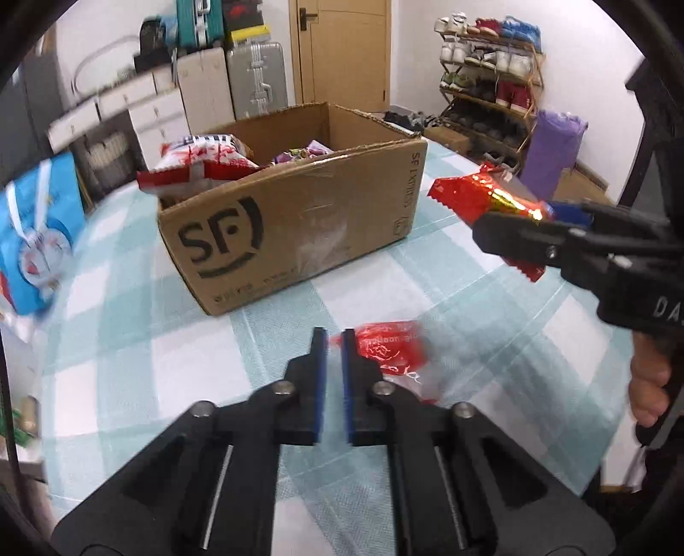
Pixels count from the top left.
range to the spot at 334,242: 25.8 cm.
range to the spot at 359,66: 195.2 cm.
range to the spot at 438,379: 19.4 cm.
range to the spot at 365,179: 22.6 cm.
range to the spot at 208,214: 17.2 cm.
